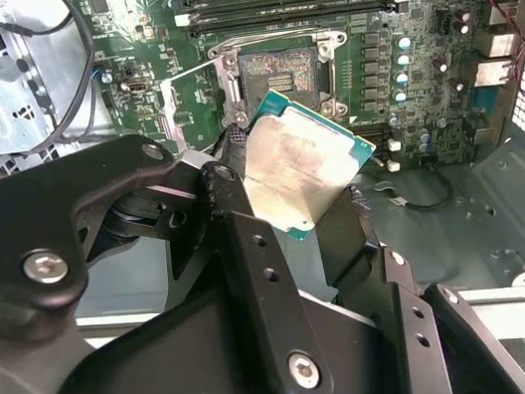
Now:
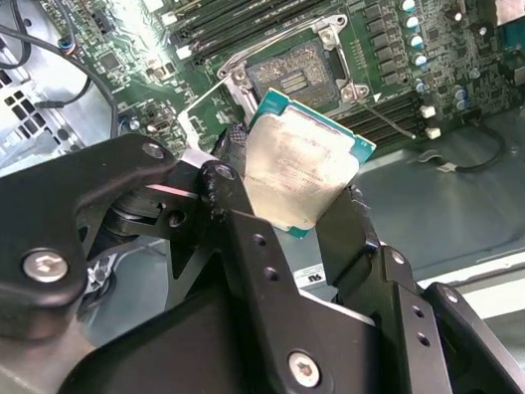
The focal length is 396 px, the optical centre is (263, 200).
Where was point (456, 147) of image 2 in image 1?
[410, 185]
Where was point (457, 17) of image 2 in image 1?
[442, 68]
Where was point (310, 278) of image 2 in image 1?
hidden
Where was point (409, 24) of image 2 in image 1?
[399, 61]
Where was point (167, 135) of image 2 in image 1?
[138, 99]
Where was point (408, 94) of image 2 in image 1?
[380, 124]
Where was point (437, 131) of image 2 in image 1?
[396, 166]
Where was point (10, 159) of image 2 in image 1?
out of view
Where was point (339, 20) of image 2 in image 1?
[339, 37]
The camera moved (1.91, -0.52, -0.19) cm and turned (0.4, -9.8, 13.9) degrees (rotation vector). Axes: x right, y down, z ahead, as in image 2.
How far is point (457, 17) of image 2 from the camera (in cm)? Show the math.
Same point in image 1: (442, 68)
Lens distortion: small
With the camera's turn undone = (442, 68) rotated by (-0.4, 9.8, -13.9) degrees = (488, 8)
Disparity in x = 488 - 457 = 31 px
Pixels from centre = 488 - 263 = 225 px
Depth = (focal length · move right - pixels from centre · move ahead) / disparity = (396 · 1.91 - 225 · (-0.19)) / 31 = (756.36 - (-42.75)) / 31 = 799.11 / 31 = 25.8 cm
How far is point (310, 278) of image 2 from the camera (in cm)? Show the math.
Same point in image 1: hidden, so can't triangulate
Depth ≈ 27.0 cm
